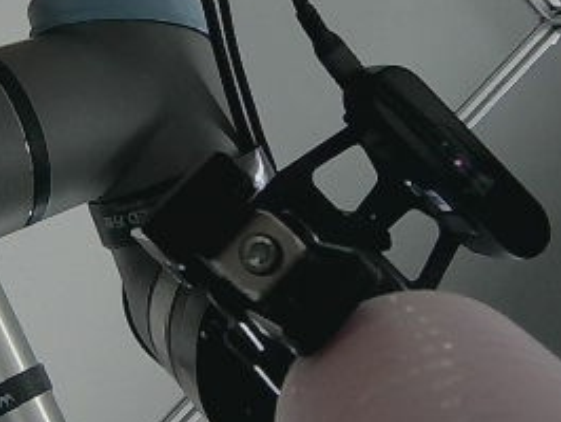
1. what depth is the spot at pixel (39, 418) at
0.620 m
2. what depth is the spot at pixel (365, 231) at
0.379 m
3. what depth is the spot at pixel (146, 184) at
0.459 m
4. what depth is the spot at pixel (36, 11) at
0.470 m
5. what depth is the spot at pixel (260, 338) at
0.286 m
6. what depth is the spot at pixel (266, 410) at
0.418 m
